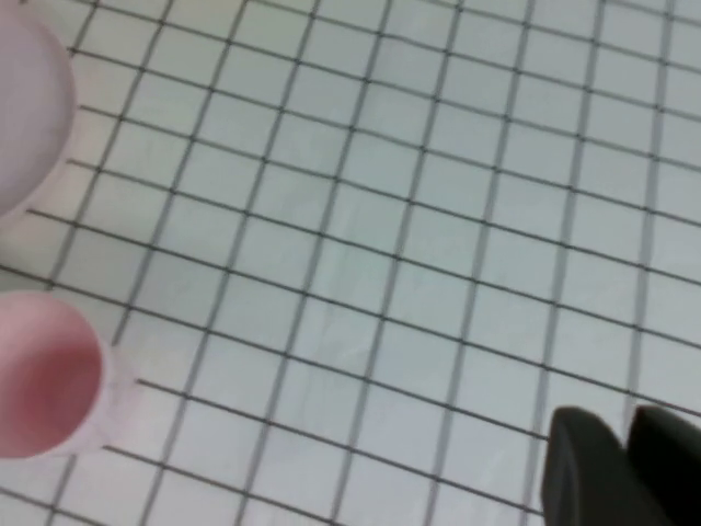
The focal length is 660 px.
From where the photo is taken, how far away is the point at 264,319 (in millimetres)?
426

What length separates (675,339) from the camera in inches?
17.13

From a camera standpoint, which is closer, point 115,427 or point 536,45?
point 115,427

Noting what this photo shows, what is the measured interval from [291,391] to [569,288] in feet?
0.641

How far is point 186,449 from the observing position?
15.76 inches

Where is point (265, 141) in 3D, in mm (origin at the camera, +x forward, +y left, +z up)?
(467, 54, 91)

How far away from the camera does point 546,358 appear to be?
1.397 ft

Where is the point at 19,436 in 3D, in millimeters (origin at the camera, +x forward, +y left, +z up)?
(385, 186, -96)

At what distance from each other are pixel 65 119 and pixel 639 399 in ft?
1.369

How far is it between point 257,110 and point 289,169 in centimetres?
5.2

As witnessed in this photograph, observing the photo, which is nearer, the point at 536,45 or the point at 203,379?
the point at 203,379

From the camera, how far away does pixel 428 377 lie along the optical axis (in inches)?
16.47

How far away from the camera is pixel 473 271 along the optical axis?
1.453ft

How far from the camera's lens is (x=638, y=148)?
480mm

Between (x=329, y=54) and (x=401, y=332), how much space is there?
216 mm

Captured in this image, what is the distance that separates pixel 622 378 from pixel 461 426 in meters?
0.109

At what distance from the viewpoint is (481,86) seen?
490 millimetres

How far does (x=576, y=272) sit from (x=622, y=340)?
5.2cm

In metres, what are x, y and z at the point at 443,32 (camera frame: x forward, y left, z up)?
(0.502, -0.076, 0.180)

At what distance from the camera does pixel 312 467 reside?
399 mm

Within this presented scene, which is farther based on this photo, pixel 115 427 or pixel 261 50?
pixel 261 50
